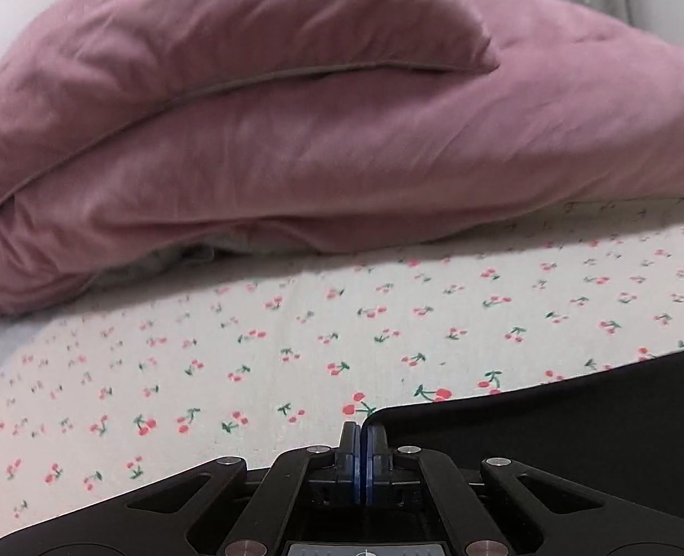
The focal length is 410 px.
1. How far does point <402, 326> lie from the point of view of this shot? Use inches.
8.8 inches
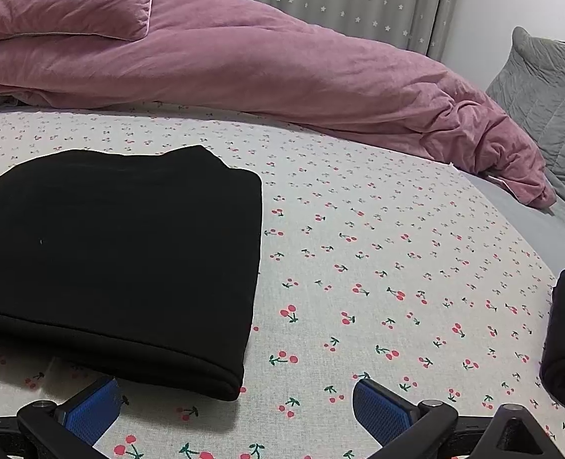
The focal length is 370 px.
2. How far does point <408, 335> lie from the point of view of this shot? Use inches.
9.6 inches
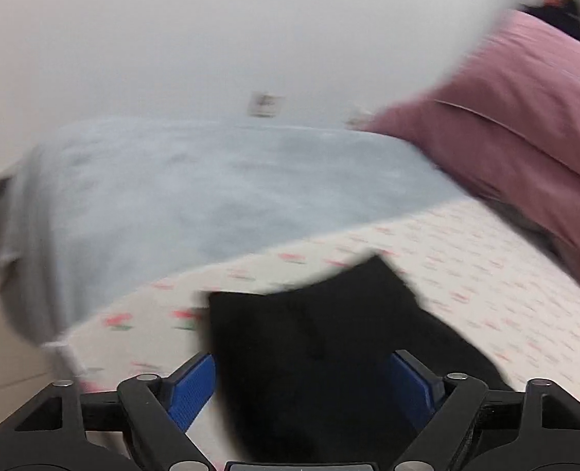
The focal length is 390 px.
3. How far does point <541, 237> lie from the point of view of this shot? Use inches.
23.2 inches
